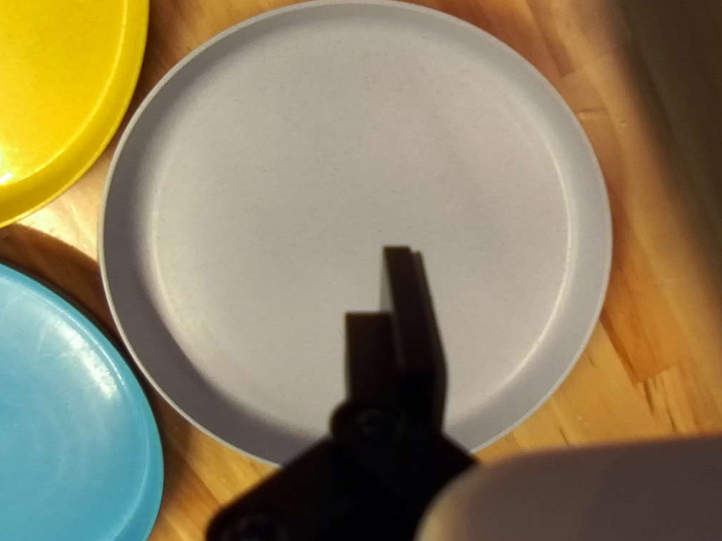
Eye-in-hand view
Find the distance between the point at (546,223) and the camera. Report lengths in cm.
Roughly 39.0 cm.
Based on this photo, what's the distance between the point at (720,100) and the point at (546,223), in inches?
Roughly 3.8 in.
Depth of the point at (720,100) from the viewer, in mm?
Roughly 371 mm.
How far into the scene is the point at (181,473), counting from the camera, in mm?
Roughly 449 mm.
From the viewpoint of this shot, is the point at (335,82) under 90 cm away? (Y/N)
Y.
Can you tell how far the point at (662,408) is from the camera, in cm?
Roughly 43.2 cm.
